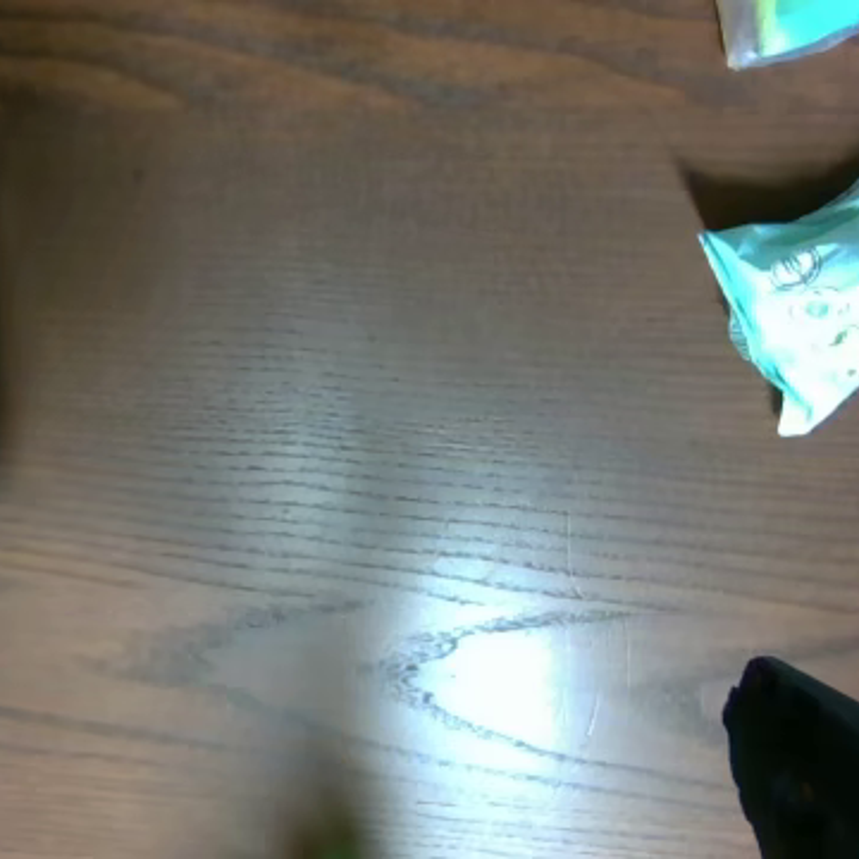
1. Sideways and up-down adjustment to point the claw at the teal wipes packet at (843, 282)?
Right: 5.5 inches, up: 0.6 inches
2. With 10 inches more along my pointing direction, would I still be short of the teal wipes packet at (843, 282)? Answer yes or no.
No
